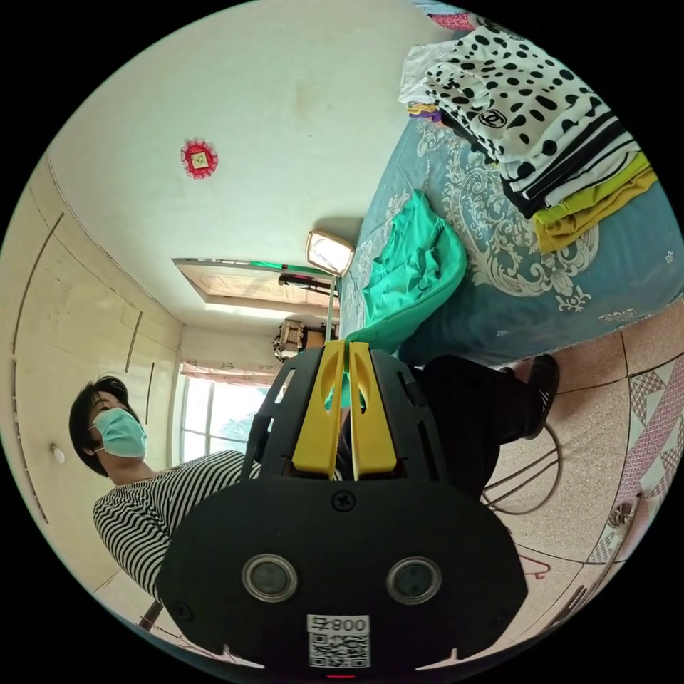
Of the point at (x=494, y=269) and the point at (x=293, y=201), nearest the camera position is the point at (x=494, y=269).
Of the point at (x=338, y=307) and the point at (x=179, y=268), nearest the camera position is the point at (x=179, y=268).
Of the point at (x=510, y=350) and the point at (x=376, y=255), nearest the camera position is the point at (x=510, y=350).
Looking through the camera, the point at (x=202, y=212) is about 109.7 cm away.
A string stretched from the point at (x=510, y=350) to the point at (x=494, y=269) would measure 23.2 cm.
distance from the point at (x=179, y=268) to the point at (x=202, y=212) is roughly 97.2 cm
